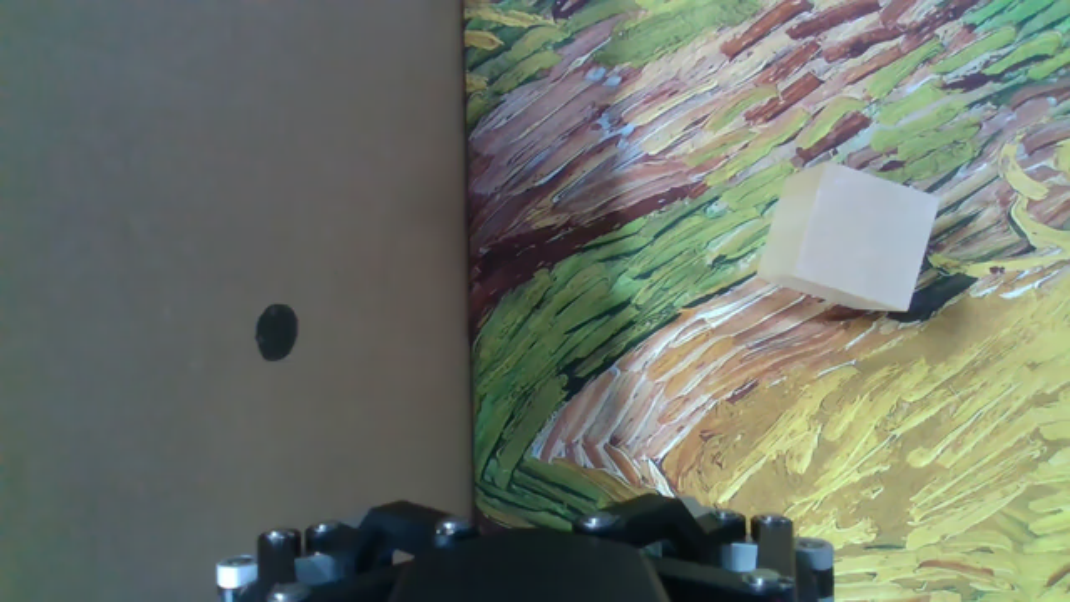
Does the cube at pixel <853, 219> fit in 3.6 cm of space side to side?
No
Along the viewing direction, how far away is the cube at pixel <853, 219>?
About 368 mm
